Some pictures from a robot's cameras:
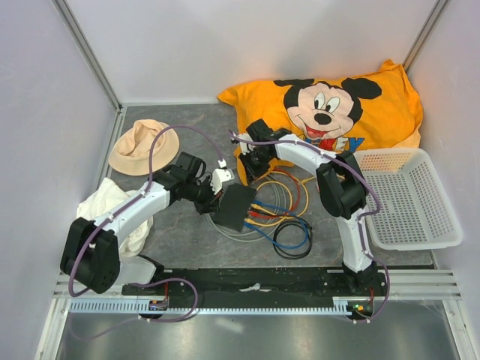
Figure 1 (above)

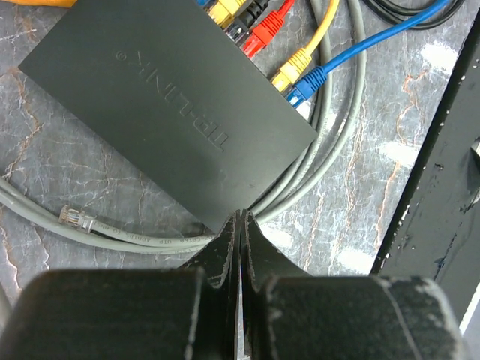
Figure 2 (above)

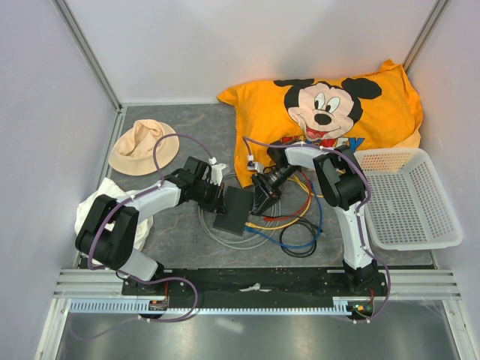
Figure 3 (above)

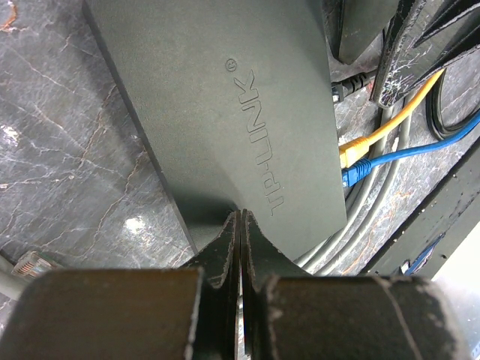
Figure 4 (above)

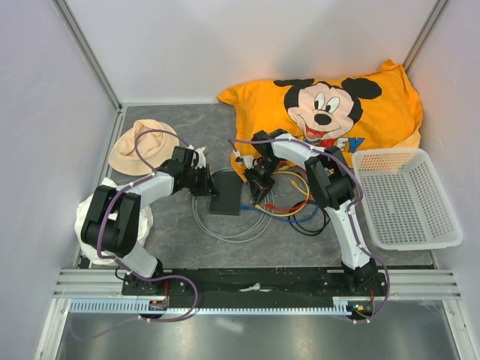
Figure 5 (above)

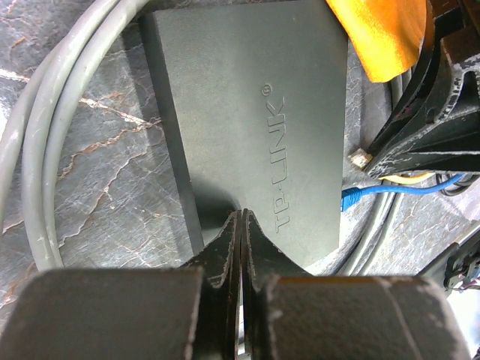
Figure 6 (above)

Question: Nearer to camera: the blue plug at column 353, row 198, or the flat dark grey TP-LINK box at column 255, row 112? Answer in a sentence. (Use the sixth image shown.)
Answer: For the blue plug at column 353, row 198 versus the flat dark grey TP-LINK box at column 255, row 112, closer to the camera is the flat dark grey TP-LINK box.

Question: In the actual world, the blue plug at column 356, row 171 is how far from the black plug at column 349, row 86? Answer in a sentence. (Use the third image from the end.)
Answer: Taking depth into account, the blue plug at column 356, row 171 and the black plug at column 349, row 86 are 5.8 cm apart.

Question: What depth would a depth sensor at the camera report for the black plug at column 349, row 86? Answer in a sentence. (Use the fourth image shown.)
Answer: The black plug at column 349, row 86 is at a depth of 17.2 cm.

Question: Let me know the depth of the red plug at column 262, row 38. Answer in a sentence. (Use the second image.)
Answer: Measured from the camera, the red plug at column 262, row 38 is 19.2 cm away.

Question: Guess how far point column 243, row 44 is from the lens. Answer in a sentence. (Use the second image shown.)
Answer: The depth of point column 243, row 44 is 19.1 cm.

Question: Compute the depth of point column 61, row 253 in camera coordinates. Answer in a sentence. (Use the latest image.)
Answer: From the lens, point column 61, row 253 is about 13.7 cm away.

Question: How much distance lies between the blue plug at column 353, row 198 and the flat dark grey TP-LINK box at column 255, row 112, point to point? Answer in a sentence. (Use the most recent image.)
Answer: The vector from the blue plug at column 353, row 198 to the flat dark grey TP-LINK box at column 255, row 112 has a length of 11.9 cm.

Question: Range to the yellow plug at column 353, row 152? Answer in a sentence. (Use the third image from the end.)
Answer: The yellow plug at column 353, row 152 is at a depth of 19.0 cm.

